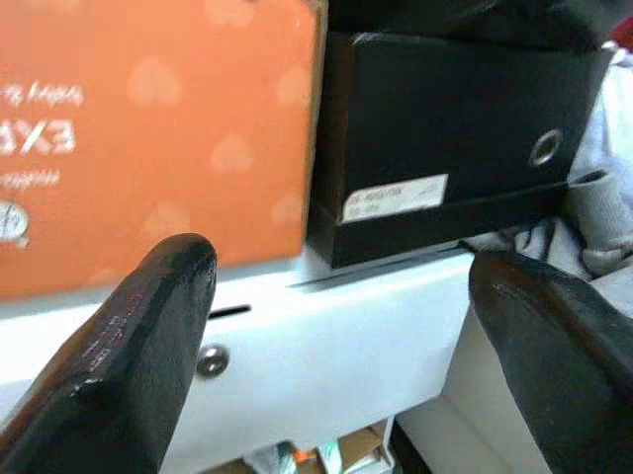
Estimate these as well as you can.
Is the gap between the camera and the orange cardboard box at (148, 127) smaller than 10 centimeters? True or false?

false

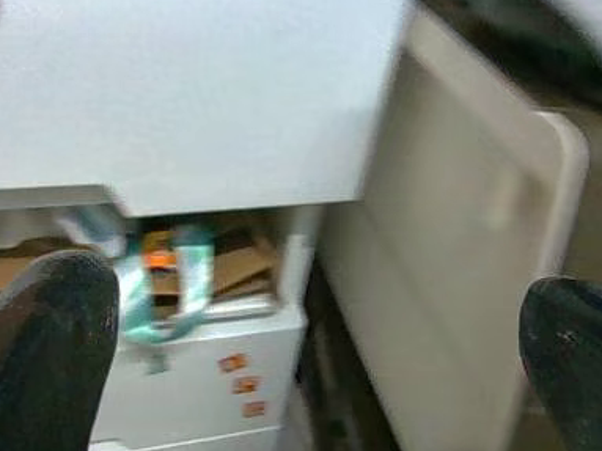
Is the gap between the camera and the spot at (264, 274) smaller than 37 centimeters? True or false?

false

